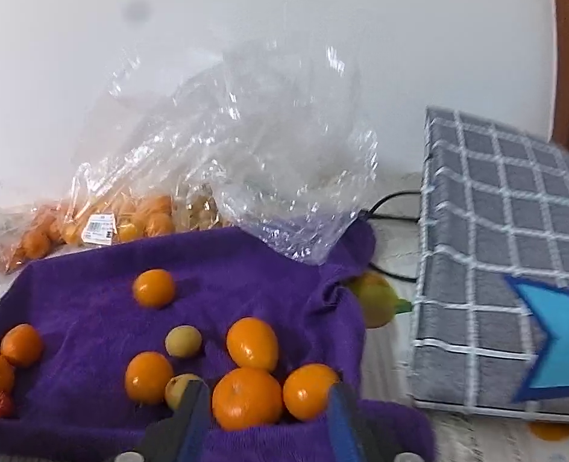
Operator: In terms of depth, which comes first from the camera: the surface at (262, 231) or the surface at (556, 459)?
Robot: The surface at (556, 459)
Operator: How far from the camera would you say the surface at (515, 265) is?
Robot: 0.252 metres
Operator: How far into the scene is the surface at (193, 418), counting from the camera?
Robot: 0.086 metres
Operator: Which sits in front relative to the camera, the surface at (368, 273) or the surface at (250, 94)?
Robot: The surface at (250, 94)
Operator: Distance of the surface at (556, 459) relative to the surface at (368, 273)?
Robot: 0.210 metres
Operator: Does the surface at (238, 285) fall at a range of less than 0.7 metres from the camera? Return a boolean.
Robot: True
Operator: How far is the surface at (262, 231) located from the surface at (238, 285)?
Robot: 0.051 metres
